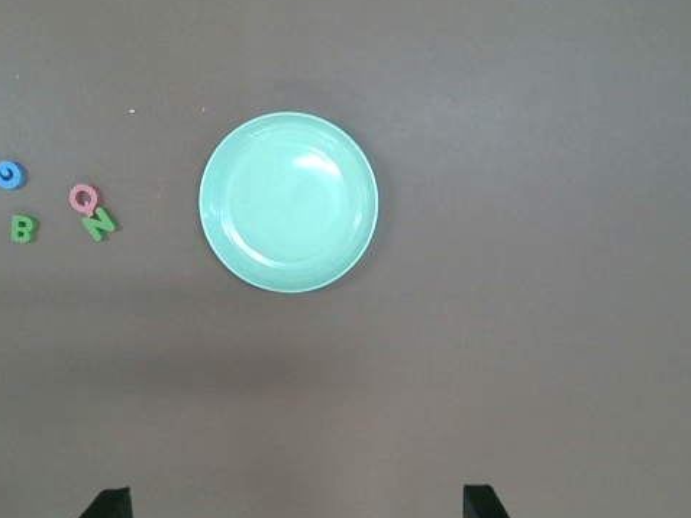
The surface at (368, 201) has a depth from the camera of 25 inches.
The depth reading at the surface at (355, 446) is 27 inches.
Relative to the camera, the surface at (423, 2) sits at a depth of 24 inches.
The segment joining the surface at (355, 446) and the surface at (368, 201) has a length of 12 inches.
